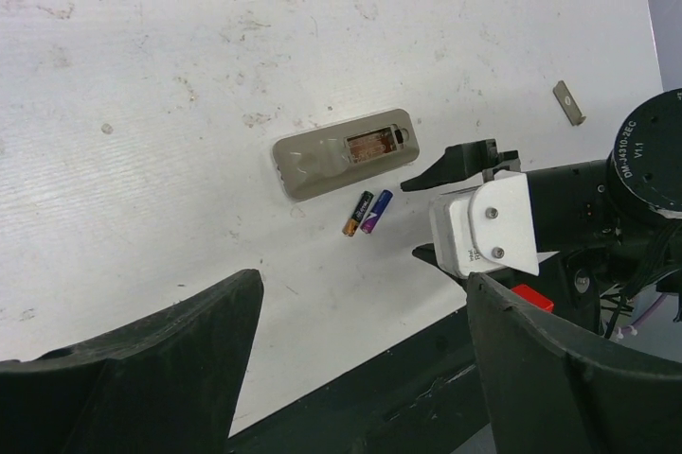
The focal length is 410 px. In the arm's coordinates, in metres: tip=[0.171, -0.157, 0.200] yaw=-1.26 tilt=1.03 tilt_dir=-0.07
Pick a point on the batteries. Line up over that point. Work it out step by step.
Batteries: pixel (377, 211)
Where the gripper would land: (242, 260)
Offset right in the image ≈ 0.114 m
Offset up in the image ≈ 0.043 m
Image right, in the arm's axes = (cos(yaw), sin(yaw)) = (cos(-1.26), sin(-1.26)) = (0.306, -0.952)
Image up, in the arm's axes = (-sin(yaw), cos(yaw)) = (0.952, 0.306)
Move = offset right × image right + offset up × image up = 0.114 × (0.306, -0.952) + 0.043 × (0.952, 0.306) = (0.076, -0.095) m
Goal = tip + move = (0.171, -0.157) + (0.076, -0.095) = (0.247, -0.252) m
Length of the move = √(0.076² + (-0.095)²) = 0.122 m
Already lined up (within 0.02 m)? 0.122 ≥ 0.02, so no
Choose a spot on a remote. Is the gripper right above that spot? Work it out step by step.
Remote: pixel (346, 152)
Where the gripper would land: (242, 260)
Offset right in the image ≈ 0.076 m
Offset up in the image ≈ 0.089 m
Image right, in the arm's axes = (cos(yaw), sin(yaw)) = (cos(-1.26), sin(-1.26)) = (0.306, -0.952)
Image up, in the arm's axes = (-sin(yaw), cos(yaw)) = (0.952, 0.306)
Move = offset right × image right + offset up × image up = 0.076 × (0.306, -0.952) + 0.089 × (0.952, 0.306) = (0.108, -0.045) m
Goal = tip + move = (0.171, -0.157) + (0.108, -0.045) = (0.279, -0.202) m
Length of the move = √(0.108² + (-0.045)²) = 0.117 m
Lined up (within 0.02 m)? 0.117 ≥ 0.02, so no
